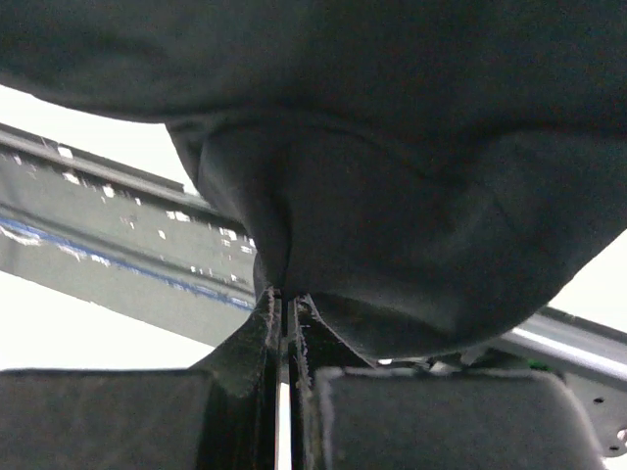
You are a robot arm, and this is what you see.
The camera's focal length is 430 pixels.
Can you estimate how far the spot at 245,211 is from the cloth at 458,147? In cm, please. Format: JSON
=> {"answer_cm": 11.4}
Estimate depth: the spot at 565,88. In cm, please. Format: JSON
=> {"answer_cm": 18.9}
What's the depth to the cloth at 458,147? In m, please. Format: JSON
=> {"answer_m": 0.215}
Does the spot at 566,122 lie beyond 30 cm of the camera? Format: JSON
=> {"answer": false}
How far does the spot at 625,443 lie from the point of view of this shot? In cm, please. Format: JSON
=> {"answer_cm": 30.2}
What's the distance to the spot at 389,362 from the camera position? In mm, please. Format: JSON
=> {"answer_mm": 296}
